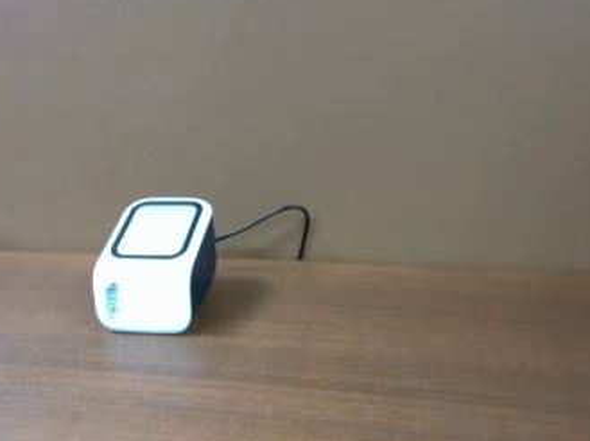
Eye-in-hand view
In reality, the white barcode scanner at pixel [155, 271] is 104 mm wide.
